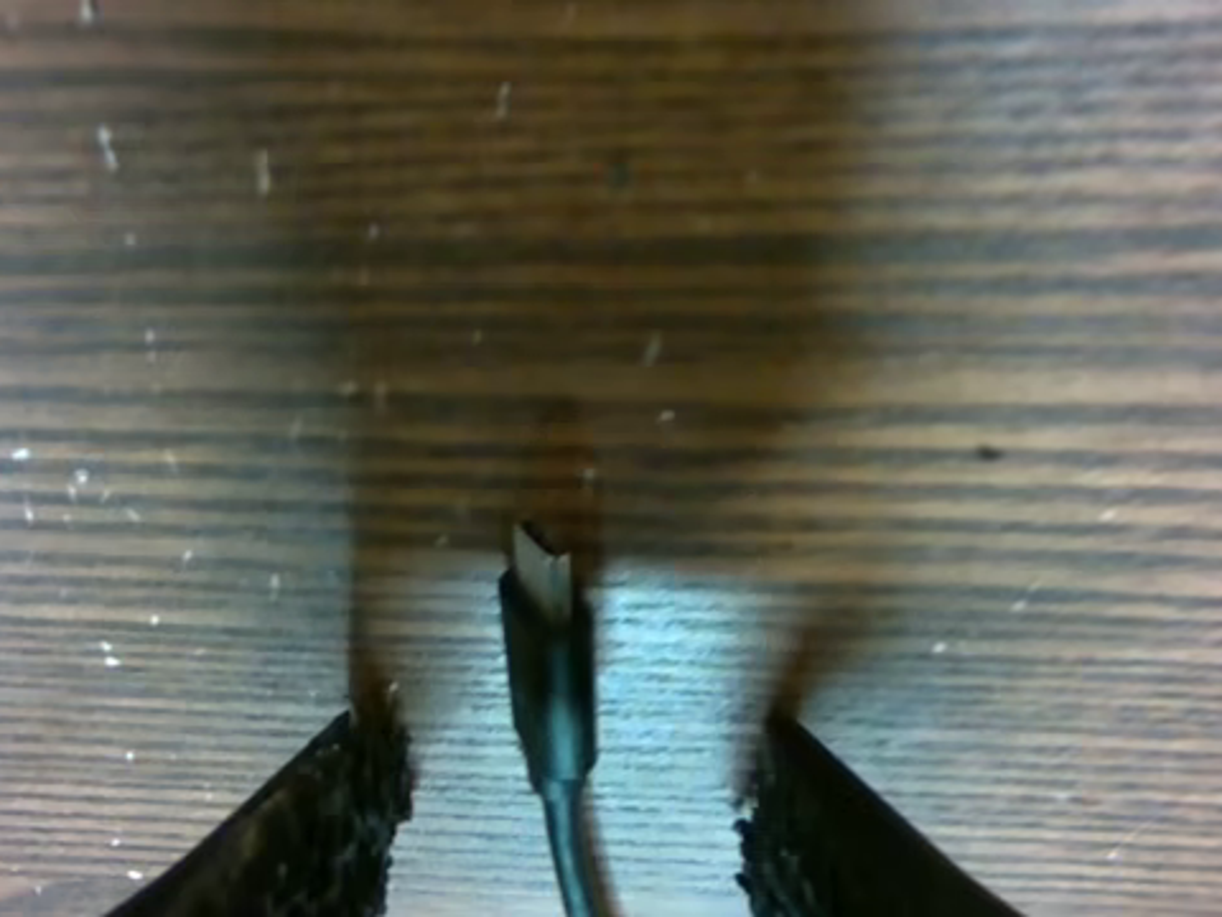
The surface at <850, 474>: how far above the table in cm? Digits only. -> 0.0
